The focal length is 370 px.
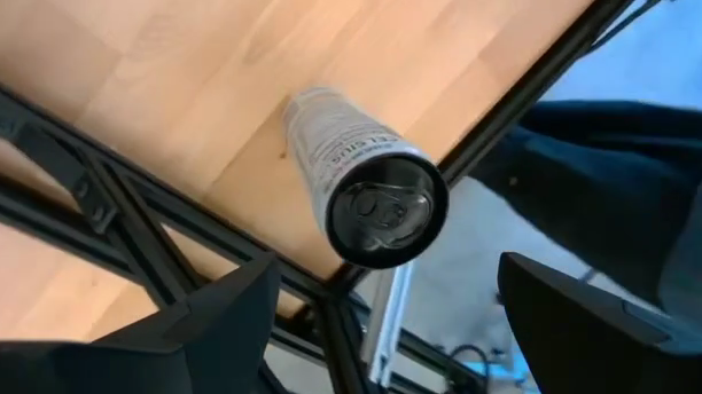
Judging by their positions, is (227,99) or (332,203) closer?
(332,203)

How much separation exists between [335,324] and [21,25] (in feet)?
0.956

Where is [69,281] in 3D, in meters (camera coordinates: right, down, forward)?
(-0.221, 0.066, 0.287)

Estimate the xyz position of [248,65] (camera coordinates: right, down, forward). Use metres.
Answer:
(-0.073, -0.093, 0.263)

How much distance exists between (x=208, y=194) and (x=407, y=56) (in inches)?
7.58

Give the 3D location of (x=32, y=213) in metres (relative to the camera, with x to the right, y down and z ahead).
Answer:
(-0.212, 0.011, 0.245)

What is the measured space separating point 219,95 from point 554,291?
25.1cm

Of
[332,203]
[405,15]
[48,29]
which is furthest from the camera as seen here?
[405,15]

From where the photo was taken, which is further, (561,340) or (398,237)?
(398,237)

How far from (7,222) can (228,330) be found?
26.6 cm

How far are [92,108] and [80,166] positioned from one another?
0.049m

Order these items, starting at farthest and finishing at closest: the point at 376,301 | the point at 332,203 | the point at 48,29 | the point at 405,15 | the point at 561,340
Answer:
1. the point at 376,301
2. the point at 405,15
3. the point at 48,29
4. the point at 332,203
5. the point at 561,340

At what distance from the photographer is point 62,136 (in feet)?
0.760

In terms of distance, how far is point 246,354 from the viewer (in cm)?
8.1

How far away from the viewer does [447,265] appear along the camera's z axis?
1.588 metres

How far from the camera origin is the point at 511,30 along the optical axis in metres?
0.311

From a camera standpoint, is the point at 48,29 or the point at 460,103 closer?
the point at 48,29

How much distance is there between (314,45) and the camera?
27.0 cm

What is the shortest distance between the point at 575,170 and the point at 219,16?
2.366ft

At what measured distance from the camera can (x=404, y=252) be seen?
16.8cm

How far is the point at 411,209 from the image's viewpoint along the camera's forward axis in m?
0.163

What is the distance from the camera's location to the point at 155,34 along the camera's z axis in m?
0.240

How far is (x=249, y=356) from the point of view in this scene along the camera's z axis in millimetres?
82
